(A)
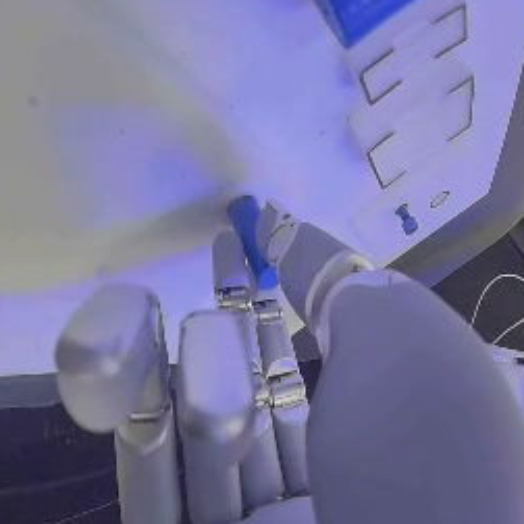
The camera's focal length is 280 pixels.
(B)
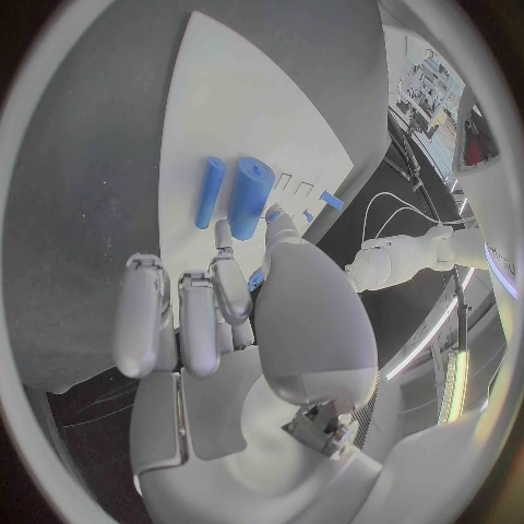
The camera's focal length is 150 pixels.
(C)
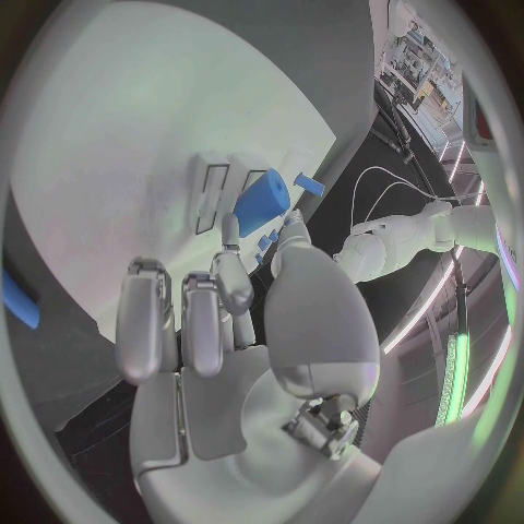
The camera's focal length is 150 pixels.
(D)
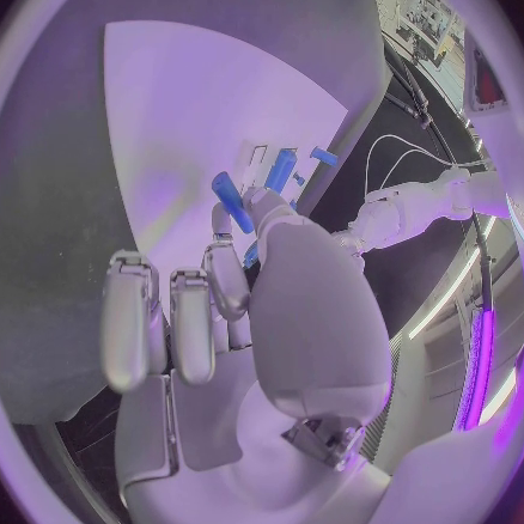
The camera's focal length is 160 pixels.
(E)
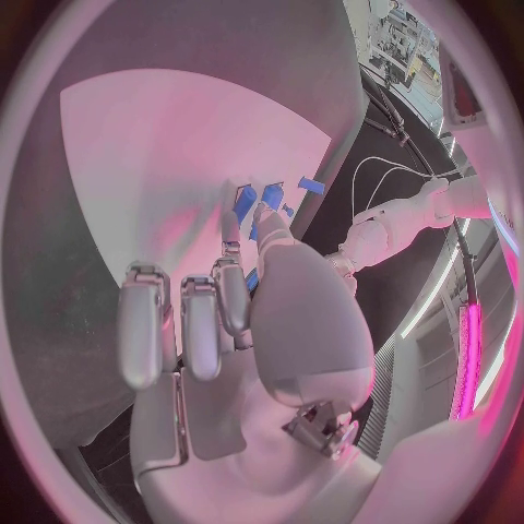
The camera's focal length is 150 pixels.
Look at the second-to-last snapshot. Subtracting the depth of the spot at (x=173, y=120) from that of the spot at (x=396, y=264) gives 0.725 m.
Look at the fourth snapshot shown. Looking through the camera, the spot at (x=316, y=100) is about 0.168 m away.
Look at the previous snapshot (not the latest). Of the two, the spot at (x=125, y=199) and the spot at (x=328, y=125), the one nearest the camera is the spot at (x=125, y=199).
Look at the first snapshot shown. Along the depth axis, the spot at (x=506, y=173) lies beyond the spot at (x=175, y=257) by 0.090 m.
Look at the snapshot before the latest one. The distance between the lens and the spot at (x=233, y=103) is 0.097 m.
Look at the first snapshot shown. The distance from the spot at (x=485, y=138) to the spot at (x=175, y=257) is 0.254 m.
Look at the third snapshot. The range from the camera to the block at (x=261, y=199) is 0.112 m.
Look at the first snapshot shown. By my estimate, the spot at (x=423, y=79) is 0.112 m from the camera.
